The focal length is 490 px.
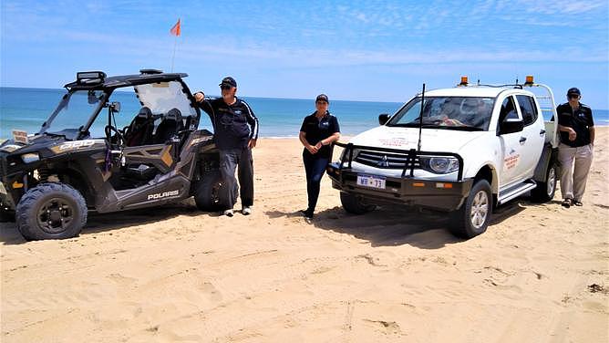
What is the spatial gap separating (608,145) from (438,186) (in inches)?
597

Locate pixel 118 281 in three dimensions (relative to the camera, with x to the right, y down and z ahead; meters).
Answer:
(-1.68, 0.99, 4.42)

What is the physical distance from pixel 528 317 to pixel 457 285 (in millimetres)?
726

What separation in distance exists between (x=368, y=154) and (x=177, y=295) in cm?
304

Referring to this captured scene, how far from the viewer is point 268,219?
671 cm

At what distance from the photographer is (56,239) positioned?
5.43 meters

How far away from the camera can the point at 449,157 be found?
18.3 ft

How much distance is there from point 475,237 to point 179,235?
3.59 metres

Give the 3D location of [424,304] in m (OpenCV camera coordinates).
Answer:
(0.99, 1.10, 4.05)

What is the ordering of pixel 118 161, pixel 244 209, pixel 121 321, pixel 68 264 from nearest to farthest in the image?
pixel 121 321 → pixel 68 264 → pixel 118 161 → pixel 244 209

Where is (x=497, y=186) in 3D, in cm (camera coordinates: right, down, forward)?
(245, 19, 623)

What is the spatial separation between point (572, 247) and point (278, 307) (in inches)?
151

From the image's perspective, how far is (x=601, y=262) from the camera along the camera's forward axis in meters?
5.25

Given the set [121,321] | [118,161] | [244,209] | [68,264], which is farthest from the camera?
[244,209]

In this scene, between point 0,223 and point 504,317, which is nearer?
point 504,317

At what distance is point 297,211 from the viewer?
726cm

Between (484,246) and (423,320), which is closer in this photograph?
(423,320)

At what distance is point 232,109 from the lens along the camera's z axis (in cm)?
679

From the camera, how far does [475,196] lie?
5.73 meters

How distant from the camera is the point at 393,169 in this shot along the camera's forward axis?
229 inches

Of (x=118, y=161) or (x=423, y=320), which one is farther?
(x=118, y=161)

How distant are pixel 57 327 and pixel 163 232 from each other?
7.97 ft

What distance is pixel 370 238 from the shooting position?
19.4 feet
